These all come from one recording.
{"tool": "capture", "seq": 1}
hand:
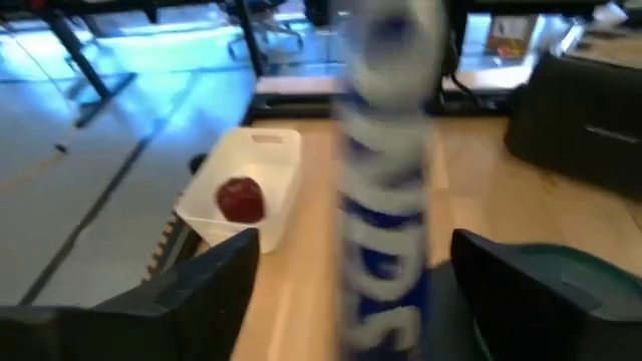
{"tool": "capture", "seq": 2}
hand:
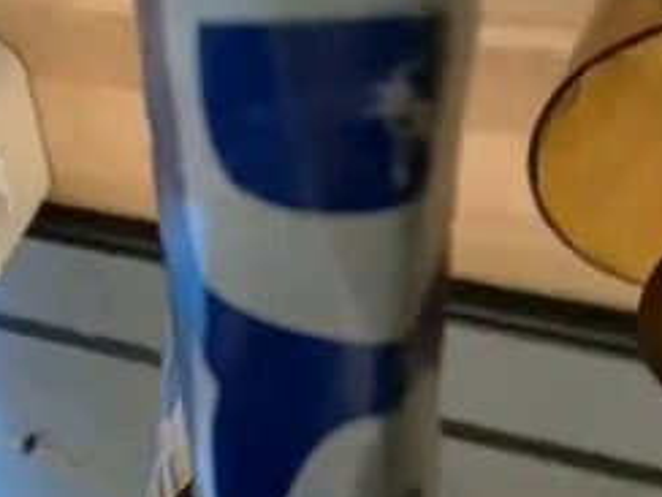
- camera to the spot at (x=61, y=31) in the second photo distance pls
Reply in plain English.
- The estimated depth of the spot at (x=61, y=31) in the second photo from the camera is 0.50 m.
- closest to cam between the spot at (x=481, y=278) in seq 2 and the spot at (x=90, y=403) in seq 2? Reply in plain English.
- Of the spot at (x=481, y=278) in seq 2 and the spot at (x=90, y=403) in seq 2, the lower depth value goes to the spot at (x=481, y=278) in seq 2.
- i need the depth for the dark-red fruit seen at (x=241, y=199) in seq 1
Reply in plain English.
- In camera coordinates, the dark-red fruit seen at (x=241, y=199) in seq 1 has a depth of 0.45 m.
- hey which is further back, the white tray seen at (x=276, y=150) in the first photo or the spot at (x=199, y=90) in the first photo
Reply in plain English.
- Between the white tray seen at (x=276, y=150) in the first photo and the spot at (x=199, y=90) in the first photo, the greater distance from the camera belongs to the spot at (x=199, y=90) in the first photo.
